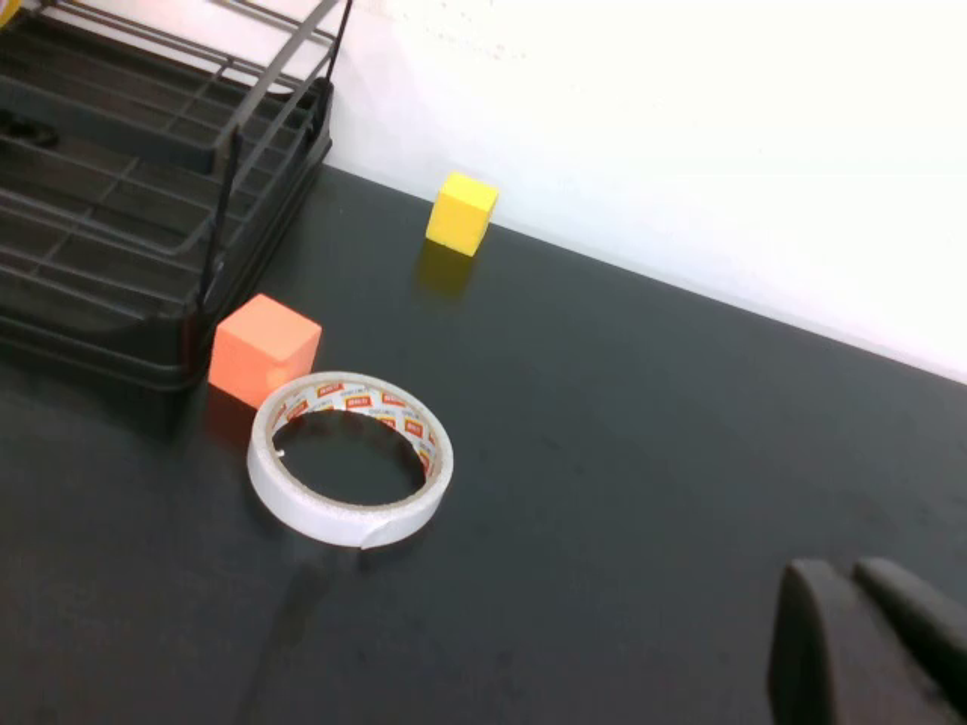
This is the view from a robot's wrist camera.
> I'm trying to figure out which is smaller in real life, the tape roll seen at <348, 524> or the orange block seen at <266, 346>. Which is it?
orange block
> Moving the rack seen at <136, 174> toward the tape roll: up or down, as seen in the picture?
down
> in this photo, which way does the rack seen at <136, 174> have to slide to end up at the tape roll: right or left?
right
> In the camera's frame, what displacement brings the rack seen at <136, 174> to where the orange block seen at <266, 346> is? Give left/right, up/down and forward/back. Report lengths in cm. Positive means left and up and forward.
(-10.4, -10.7, -11.6)
